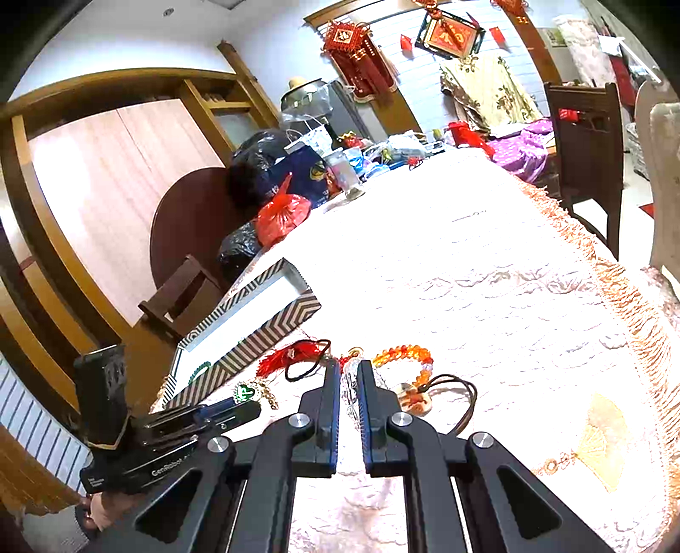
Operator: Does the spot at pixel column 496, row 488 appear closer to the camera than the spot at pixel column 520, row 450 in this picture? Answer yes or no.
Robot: Yes
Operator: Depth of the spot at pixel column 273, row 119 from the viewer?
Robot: I'd say 226.7 cm.
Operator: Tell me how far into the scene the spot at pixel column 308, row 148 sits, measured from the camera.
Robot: It's about 90.0 cm away.
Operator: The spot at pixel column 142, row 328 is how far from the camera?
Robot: 78.4 cm from the camera.
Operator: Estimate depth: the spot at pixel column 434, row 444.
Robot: Approximately 6.1 cm.
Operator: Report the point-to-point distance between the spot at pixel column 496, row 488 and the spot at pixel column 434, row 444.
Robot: I get 2.2 cm.
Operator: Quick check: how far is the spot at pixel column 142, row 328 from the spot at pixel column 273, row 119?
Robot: Straight line: 254.6 cm.
